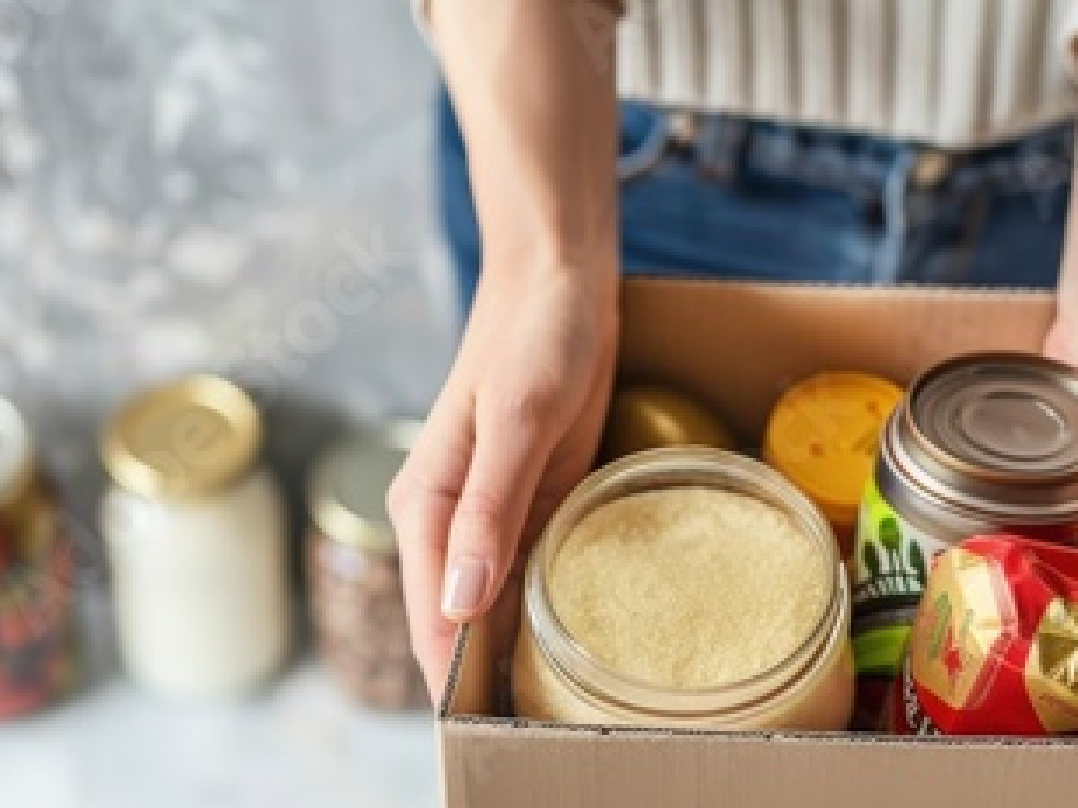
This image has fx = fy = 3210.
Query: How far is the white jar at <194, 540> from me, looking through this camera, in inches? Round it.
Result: 59 inches
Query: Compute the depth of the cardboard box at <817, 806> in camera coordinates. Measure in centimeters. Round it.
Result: 87 centimeters
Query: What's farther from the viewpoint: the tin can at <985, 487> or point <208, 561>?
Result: Point <208, 561>
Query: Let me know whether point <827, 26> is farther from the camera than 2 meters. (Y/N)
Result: N
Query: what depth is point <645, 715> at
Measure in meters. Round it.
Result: 0.87 meters
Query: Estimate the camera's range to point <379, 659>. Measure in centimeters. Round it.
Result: 155 centimeters
